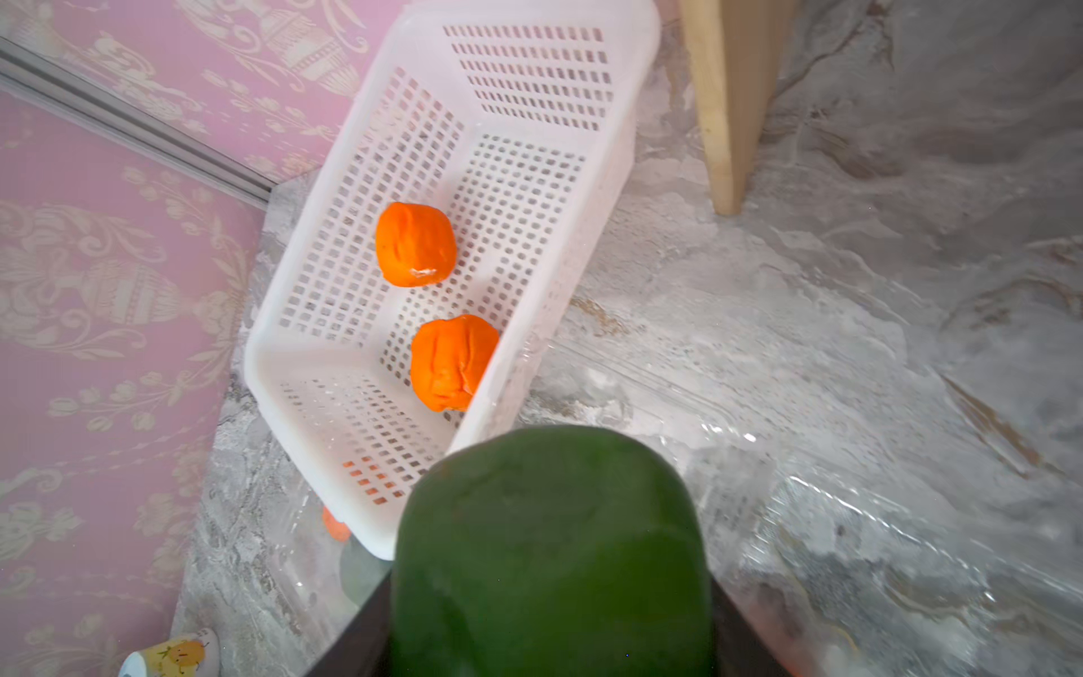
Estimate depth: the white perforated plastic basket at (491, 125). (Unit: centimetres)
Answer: 40
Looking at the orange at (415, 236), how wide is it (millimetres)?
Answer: 68
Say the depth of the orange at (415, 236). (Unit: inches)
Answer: 13
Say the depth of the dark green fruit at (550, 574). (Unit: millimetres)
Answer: 66
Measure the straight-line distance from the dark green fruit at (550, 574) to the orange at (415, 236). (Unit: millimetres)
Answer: 304
